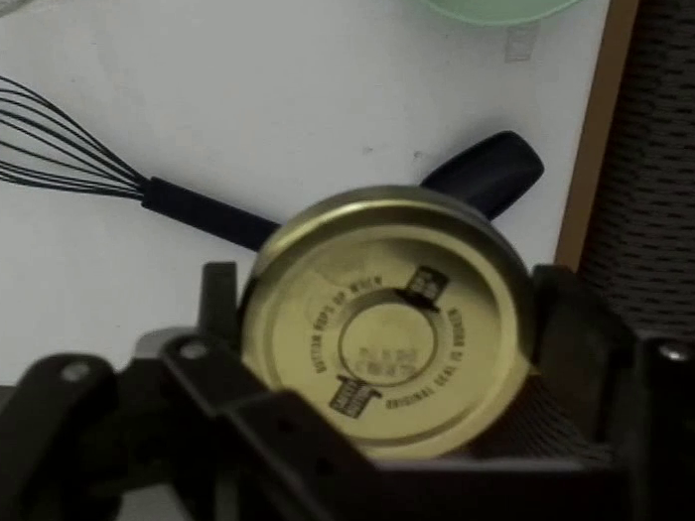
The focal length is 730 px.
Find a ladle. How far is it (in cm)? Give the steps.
Location: (486, 173)
Edges: (464, 151), (509, 207)
Size in pixels = √((509 - 464)² + (207 - 151)²) = 72 px
True size ≈ 4.6 cm
Depth = focal length × true size / size in pixels = 730 × 4.6 / 72 = 46.6 cm
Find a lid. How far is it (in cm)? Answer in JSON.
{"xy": [384, 346], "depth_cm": 16.7}
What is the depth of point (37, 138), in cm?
47.7
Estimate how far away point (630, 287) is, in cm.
59.9
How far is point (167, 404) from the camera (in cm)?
11.5
